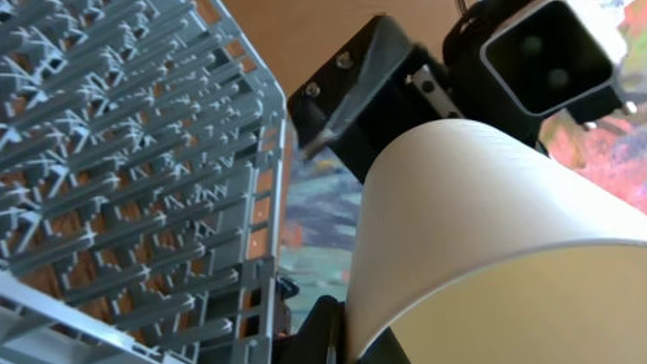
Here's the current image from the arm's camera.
The z-distance from the camera to the spot at pixel (x=160, y=33) is 54.4 cm.
Compared with the spot at pixel (x=423, y=62), the spot at pixel (x=237, y=185) is farther from the lens by 38.2 cm.
From where the picture was taken, the spot at pixel (x=397, y=354) is about 6.7 cm away.
In camera coordinates, the spot at pixel (x=588, y=149) has a depth of 100.0 cm.
Comparing the spot at pixel (x=490, y=180) and the spot at pixel (x=31, y=338), the smaller distance from the camera belongs to the spot at pixel (x=490, y=180).
